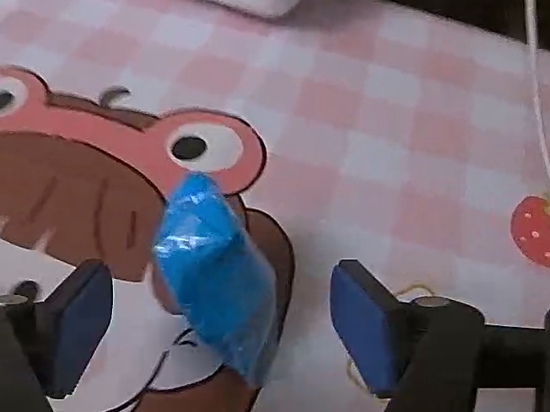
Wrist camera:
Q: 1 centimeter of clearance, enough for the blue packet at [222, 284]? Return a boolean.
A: false
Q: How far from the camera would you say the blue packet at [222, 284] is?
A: 6.4 inches
